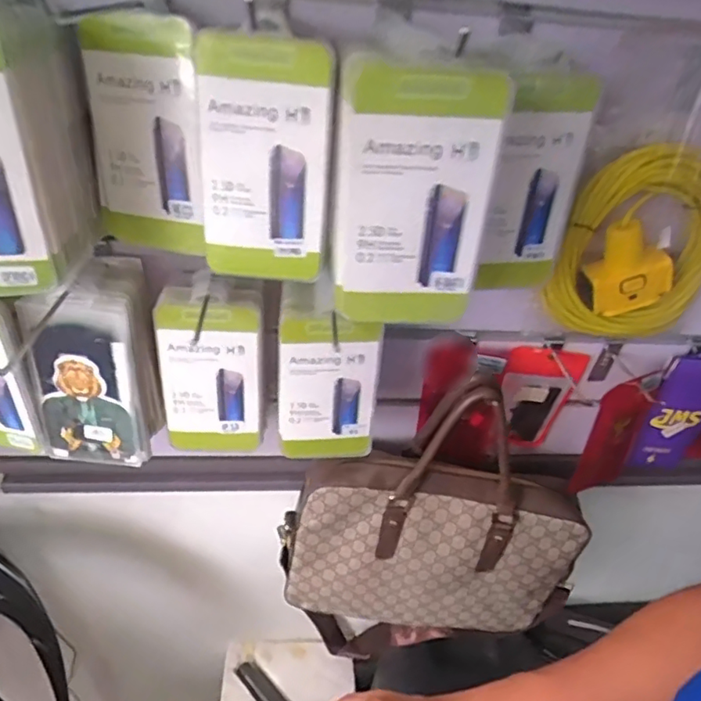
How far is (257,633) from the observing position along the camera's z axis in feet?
3.375

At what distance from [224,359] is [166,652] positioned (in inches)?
32.26

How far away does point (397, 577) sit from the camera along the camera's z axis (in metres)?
0.709

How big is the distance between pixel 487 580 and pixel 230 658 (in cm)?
57.0

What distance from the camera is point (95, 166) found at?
44.8 cm

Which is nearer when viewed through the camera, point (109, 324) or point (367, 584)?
point (109, 324)

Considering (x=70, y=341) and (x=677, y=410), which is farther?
(x=677, y=410)

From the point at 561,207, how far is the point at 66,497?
684mm

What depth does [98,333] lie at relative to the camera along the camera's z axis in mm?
478

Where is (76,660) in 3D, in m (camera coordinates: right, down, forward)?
(-0.498, 0.563, 1.011)

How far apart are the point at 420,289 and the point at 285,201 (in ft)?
0.388

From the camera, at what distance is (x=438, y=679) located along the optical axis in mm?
899

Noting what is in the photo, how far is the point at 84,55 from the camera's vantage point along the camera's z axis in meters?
0.406

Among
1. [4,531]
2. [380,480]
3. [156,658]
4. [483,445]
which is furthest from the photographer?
[156,658]

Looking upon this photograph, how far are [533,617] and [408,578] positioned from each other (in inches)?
7.87

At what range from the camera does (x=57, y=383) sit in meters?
0.501

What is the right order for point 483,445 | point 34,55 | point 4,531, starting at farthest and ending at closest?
1. point 4,531
2. point 483,445
3. point 34,55

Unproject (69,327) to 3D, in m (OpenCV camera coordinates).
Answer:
(-0.240, -0.020, 0.474)

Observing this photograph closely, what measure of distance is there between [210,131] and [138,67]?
0.245ft

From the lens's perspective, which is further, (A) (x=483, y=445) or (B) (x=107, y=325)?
(A) (x=483, y=445)

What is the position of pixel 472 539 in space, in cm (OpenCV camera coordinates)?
(14.6, 22.6, 66.5)

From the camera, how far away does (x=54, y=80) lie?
38.3cm

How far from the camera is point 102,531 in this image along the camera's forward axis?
0.792 meters
